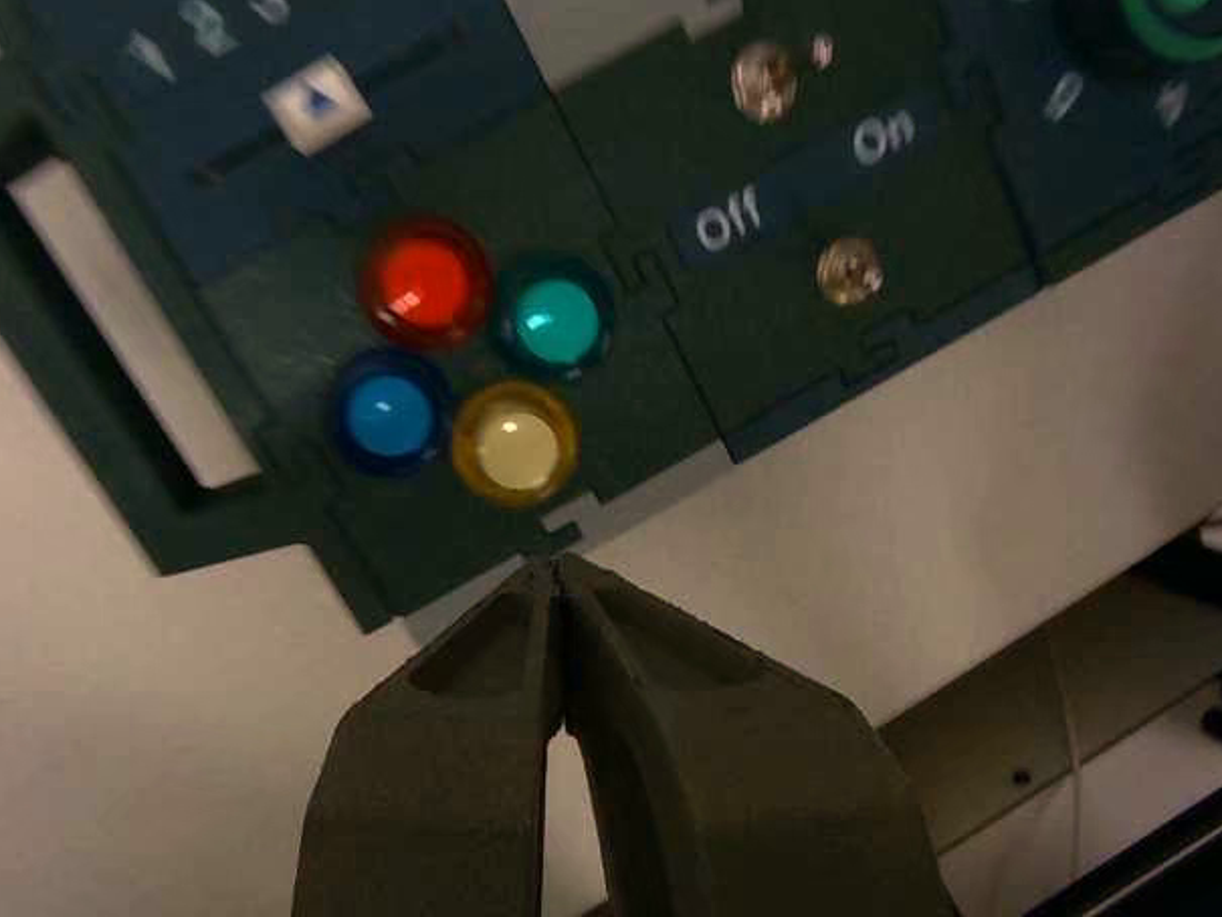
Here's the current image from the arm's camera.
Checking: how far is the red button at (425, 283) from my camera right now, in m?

Roughly 0.210 metres.

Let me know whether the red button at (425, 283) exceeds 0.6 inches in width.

yes

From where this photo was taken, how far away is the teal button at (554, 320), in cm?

Maybe 21.5 centimetres.

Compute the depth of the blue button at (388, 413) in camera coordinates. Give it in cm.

Close to 21.5 centimetres.

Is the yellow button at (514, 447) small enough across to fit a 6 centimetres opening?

yes

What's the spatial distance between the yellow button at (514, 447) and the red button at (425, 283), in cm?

I'd say 4.6 centimetres.

